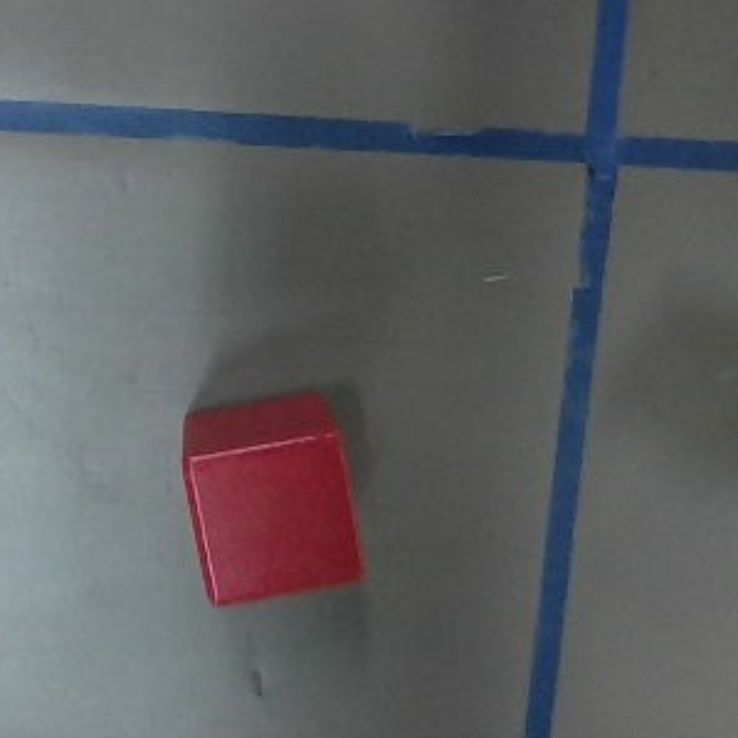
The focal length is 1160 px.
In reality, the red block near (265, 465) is 1.9 inches wide.
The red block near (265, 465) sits 13.6 inches from the camera.
